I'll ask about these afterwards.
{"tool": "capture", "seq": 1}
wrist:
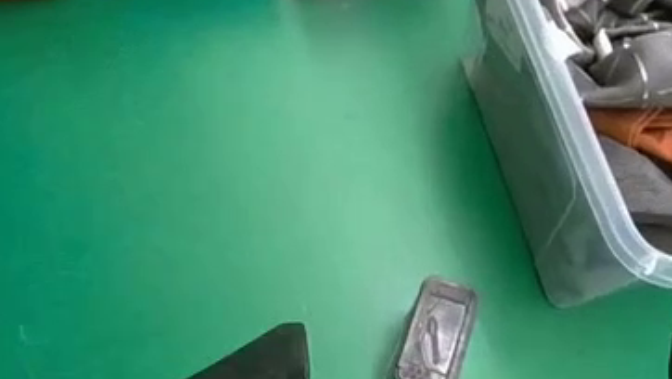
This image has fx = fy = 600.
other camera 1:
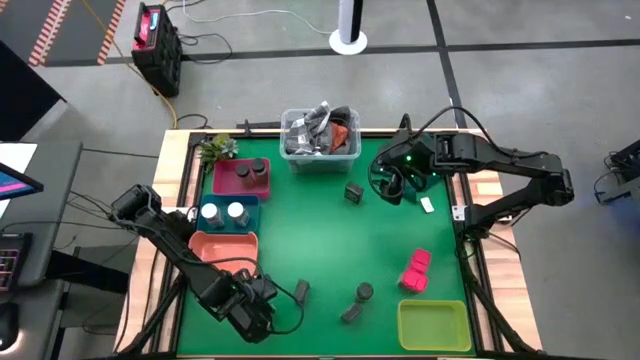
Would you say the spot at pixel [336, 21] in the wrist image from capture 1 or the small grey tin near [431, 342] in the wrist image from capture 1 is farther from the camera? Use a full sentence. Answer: Checking the spot at pixel [336, 21] in the wrist image from capture 1 against the small grey tin near [431, 342] in the wrist image from capture 1, the farther from the camera turns out to be the spot at pixel [336, 21] in the wrist image from capture 1.
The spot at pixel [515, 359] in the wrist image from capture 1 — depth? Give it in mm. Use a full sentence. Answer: From where the picture was taken, the spot at pixel [515, 359] in the wrist image from capture 1 is about 366 millimeters away.
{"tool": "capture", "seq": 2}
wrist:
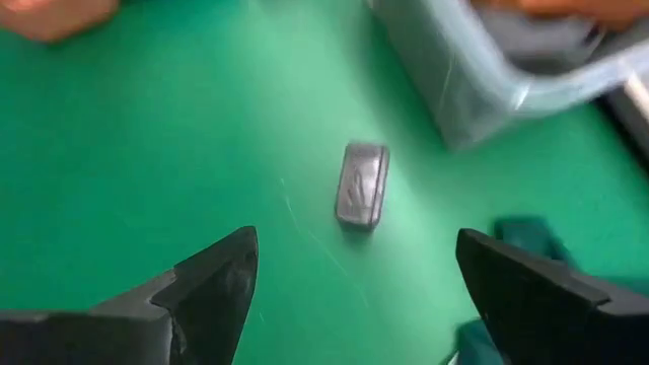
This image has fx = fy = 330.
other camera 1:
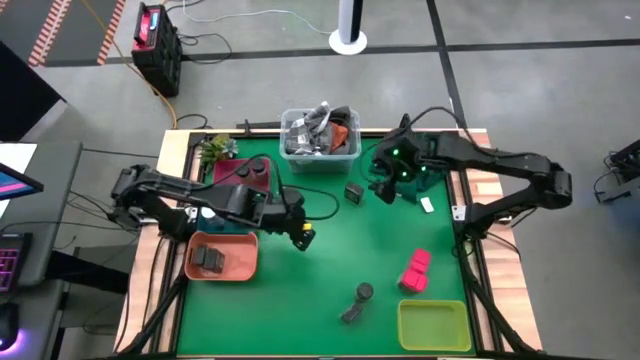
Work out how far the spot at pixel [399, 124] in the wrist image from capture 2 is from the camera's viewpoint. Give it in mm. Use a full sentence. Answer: The spot at pixel [399, 124] in the wrist image from capture 2 sits 321 millimeters from the camera.
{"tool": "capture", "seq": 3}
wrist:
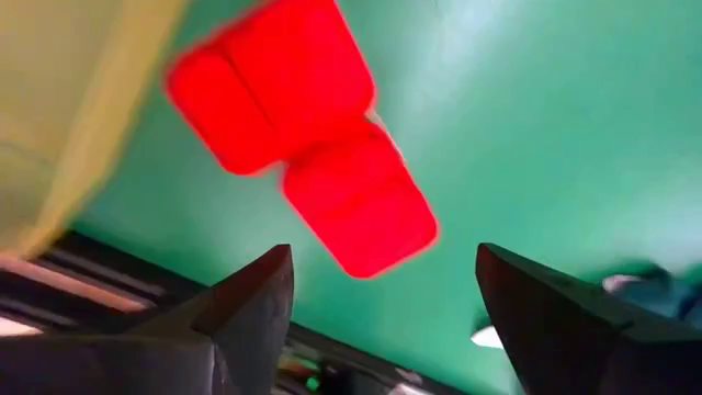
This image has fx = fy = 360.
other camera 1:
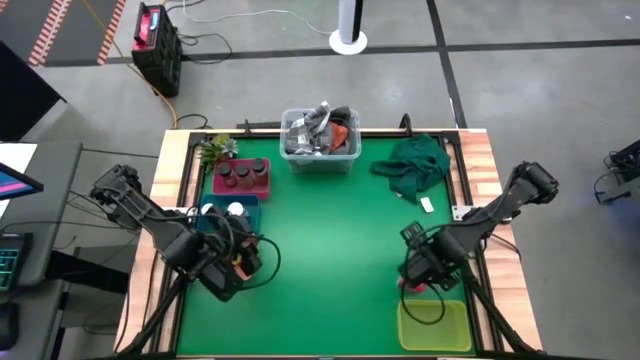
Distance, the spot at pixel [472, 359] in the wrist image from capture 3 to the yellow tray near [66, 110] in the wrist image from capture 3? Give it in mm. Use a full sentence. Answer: A straight line from the spot at pixel [472, 359] in the wrist image from capture 3 to the yellow tray near [66, 110] in the wrist image from capture 3 would be 356 millimeters long.
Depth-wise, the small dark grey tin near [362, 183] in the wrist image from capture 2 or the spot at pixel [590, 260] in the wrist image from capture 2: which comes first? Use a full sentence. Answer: Of the small dark grey tin near [362, 183] in the wrist image from capture 2 and the spot at pixel [590, 260] in the wrist image from capture 2, the camera is closer to the small dark grey tin near [362, 183] in the wrist image from capture 2.
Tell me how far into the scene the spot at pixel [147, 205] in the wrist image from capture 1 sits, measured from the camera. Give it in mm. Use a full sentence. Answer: The spot at pixel [147, 205] in the wrist image from capture 1 sits 410 millimeters from the camera.
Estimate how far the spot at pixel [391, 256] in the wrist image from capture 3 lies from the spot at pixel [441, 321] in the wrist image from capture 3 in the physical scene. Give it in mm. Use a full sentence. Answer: The estimated distance from the spot at pixel [391, 256] in the wrist image from capture 3 to the spot at pixel [441, 321] in the wrist image from capture 3 is 170 millimeters.
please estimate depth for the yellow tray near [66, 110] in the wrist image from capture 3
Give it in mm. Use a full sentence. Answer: The depth of the yellow tray near [66, 110] in the wrist image from capture 3 is 192 millimeters.
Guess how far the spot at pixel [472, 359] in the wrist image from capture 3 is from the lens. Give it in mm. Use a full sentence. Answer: The spot at pixel [472, 359] in the wrist image from capture 3 is at a depth of 326 millimeters.
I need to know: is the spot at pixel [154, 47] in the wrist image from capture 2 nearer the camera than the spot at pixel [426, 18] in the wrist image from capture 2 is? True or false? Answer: False
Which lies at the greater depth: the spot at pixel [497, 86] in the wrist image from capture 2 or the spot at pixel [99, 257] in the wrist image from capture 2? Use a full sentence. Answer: Of the spot at pixel [497, 86] in the wrist image from capture 2 and the spot at pixel [99, 257] in the wrist image from capture 2, the one sitting further away is the spot at pixel [99, 257] in the wrist image from capture 2.
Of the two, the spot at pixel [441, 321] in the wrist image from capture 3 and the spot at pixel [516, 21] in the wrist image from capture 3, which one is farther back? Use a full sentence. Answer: Of the spot at pixel [441, 321] in the wrist image from capture 3 and the spot at pixel [516, 21] in the wrist image from capture 3, the more distant from the viewpoint is the spot at pixel [441, 321] in the wrist image from capture 3.
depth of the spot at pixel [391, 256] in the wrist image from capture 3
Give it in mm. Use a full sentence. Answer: In camera coordinates, the spot at pixel [391, 256] in the wrist image from capture 3 has a depth of 159 millimeters.
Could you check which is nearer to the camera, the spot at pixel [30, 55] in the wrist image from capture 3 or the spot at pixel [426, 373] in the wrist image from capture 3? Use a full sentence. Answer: Of the spot at pixel [426, 373] in the wrist image from capture 3 and the spot at pixel [30, 55] in the wrist image from capture 3, the one nearer the lens is the spot at pixel [30, 55] in the wrist image from capture 3.
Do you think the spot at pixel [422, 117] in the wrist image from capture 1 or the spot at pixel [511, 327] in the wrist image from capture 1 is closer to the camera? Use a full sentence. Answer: Comparing the spot at pixel [422, 117] in the wrist image from capture 1 and the spot at pixel [511, 327] in the wrist image from capture 1, the smaller distance from the camera belongs to the spot at pixel [511, 327] in the wrist image from capture 1.
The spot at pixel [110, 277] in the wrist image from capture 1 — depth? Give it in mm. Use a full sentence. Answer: In camera coordinates, the spot at pixel [110, 277] in the wrist image from capture 1 has a depth of 390 millimeters.
